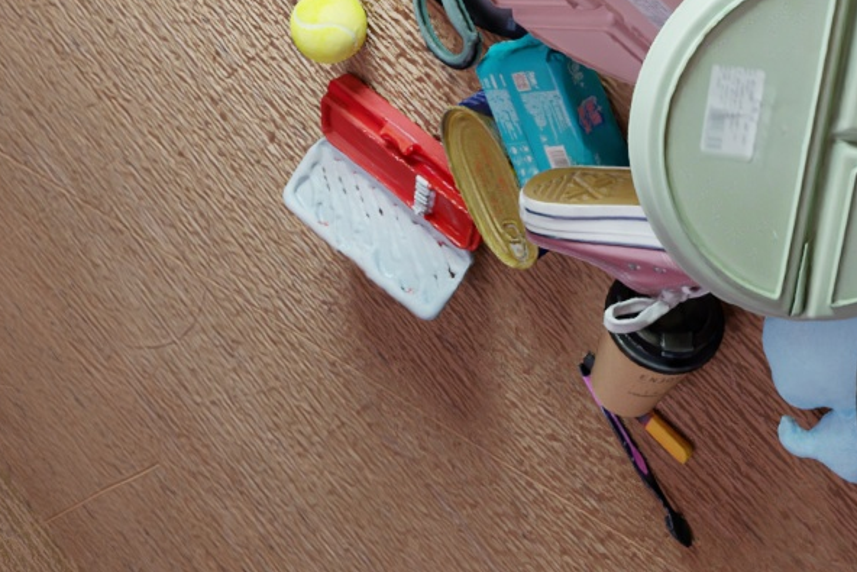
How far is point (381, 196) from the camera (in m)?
1.169
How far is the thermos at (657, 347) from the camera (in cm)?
103.1
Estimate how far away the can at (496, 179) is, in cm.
108.4
